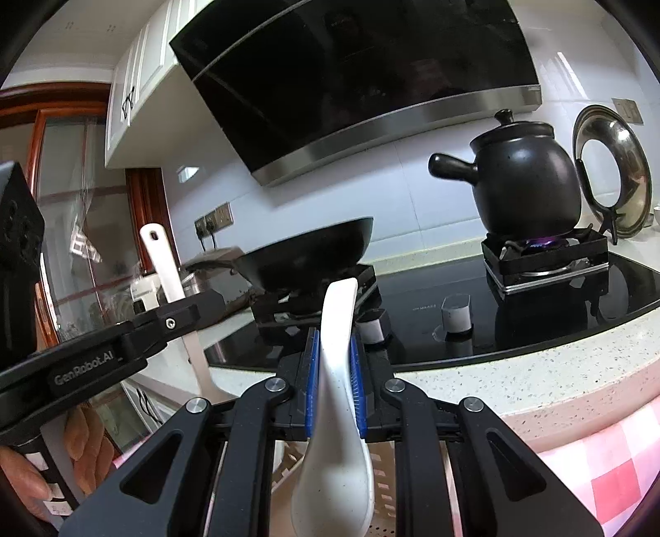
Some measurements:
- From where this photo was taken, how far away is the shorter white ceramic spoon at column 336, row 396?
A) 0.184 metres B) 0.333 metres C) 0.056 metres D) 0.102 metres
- D) 0.102 metres
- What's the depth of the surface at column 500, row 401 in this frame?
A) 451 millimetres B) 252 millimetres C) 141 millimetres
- C) 141 millimetres
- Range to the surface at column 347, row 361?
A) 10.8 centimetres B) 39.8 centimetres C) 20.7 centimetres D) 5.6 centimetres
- A) 10.8 centimetres
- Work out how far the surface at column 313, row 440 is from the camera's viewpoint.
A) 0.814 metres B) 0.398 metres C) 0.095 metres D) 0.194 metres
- C) 0.095 metres
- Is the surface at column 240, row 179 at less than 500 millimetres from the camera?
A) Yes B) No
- B) No
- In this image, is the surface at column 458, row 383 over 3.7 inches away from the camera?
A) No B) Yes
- B) Yes
